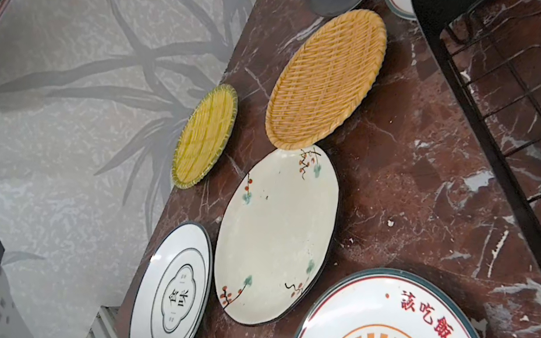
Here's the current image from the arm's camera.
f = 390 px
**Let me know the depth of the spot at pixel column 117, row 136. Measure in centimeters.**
75.7cm

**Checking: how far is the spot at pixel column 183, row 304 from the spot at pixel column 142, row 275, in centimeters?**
17.1cm

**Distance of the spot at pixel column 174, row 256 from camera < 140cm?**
yes

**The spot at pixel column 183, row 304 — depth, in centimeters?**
53.3cm

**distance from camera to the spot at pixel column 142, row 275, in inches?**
26.5in

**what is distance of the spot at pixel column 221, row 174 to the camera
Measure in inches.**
24.0in

